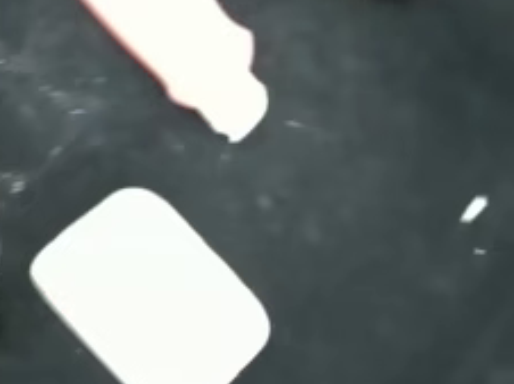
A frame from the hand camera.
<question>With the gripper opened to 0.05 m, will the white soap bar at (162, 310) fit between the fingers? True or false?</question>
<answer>False</answer>
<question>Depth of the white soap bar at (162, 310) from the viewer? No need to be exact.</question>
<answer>About 0.29 m</answer>
